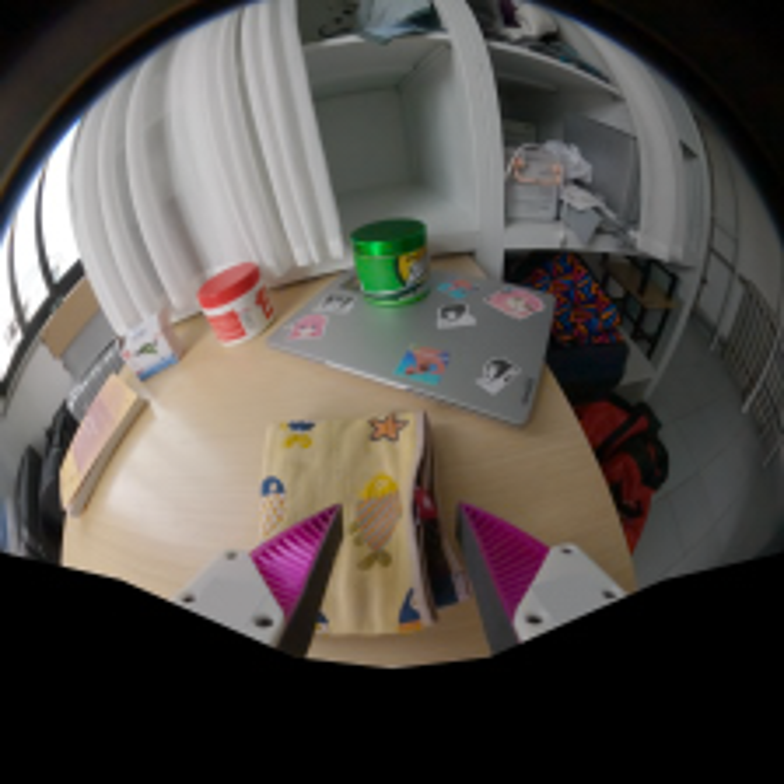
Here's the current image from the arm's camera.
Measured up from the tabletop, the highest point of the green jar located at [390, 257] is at 10.4 centimetres.
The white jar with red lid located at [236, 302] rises 8.8 centimetres from the tabletop.
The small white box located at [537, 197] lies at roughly 43.2 centimetres from the camera.
